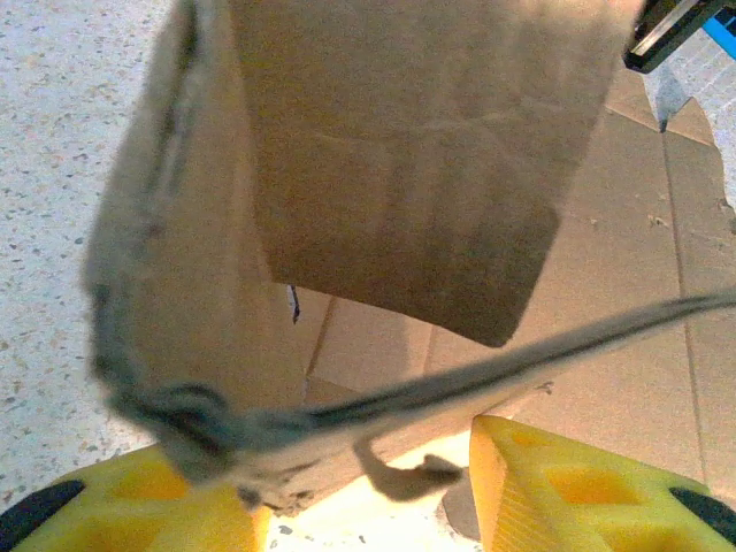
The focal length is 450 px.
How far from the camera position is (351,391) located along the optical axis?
0.19 meters

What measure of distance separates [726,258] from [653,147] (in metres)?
0.10

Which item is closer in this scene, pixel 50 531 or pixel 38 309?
pixel 50 531

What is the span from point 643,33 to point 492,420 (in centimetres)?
17.3

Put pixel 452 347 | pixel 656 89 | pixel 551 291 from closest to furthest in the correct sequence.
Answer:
pixel 452 347
pixel 551 291
pixel 656 89

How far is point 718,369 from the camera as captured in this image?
261 mm

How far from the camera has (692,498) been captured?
2.38 inches

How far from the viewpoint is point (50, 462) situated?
15.2cm

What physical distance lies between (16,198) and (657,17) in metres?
0.27

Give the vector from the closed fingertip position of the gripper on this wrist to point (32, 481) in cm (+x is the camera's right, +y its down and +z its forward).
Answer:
(-11.4, 3.5, 5.6)

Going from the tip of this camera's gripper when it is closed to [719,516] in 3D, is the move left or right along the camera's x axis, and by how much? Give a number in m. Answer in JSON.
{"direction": "right", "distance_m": 0.044}

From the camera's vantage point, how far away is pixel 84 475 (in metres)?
0.07

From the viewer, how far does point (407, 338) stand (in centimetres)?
21.0

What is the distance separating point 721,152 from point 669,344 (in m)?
0.21

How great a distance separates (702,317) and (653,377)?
66mm

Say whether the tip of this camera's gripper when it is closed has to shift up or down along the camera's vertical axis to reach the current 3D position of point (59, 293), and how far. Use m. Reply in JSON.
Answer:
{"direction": "up", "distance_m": 0.027}

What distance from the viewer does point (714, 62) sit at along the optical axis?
0.43 m

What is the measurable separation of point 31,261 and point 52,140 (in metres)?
0.06

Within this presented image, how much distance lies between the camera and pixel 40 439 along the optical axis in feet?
0.51

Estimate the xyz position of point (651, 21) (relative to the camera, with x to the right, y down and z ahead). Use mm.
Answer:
(109, -97, 170)

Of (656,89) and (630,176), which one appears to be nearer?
(630,176)

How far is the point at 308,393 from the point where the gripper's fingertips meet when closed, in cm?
9.8

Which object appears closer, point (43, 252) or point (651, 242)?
point (43, 252)

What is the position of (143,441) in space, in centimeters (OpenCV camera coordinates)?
(-8.2, 6.1, 16.2)

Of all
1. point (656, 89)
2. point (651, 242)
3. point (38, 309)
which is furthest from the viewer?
point (656, 89)

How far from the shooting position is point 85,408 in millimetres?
162

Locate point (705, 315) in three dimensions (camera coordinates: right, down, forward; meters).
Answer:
(0.211, 0.025, 0.277)
